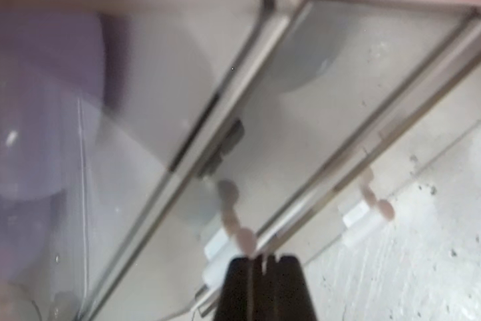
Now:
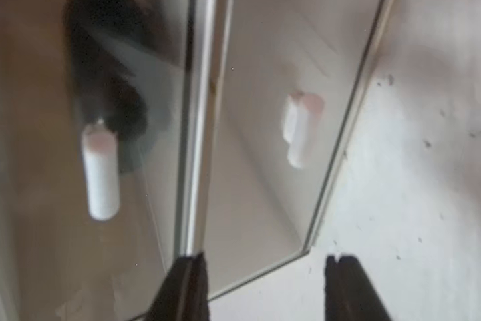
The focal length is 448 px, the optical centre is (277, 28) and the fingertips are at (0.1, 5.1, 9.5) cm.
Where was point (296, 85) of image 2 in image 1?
[369, 187]
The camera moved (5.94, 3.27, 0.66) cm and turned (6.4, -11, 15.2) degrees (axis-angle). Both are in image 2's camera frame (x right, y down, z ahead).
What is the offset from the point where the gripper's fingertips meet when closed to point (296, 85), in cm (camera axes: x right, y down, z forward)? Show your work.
In image 1: (369, 187)
Lens distortion: small
With the camera's turn undone = (369, 187) rotated by (-6.4, 11, -15.2) degrees = (521, 213)
Parallax in x = 521 − 296 = 225 px
Pixels from centre = 521 − 277 = 244 px
Depth = (focal length × move right − pixels from centre × move ahead) ÷ parallax = (448 × 5.94 − 244 × 0.66) ÷ 225 = (2661.12 − 161.04) ÷ 225 = 2500.08 ÷ 225 = 11.1 cm
Right of the camera = (x − centre x) × depth ÷ focal length = (296 − 277) × 11.1 ÷ 448 = 0.5 cm
Down from the camera = (y − centre y) × depth ÷ focal length = (85 − 28) × 11.1 ÷ 448 = 1.4 cm
From the fingertips = (right, down, depth) − fingertips = (0.5, 1.4, 11.1) − (0.1, 5.1, 9.5) = (0.4, -3.7, 1.6) cm
If I closed now, would that point be between the fingertips? no
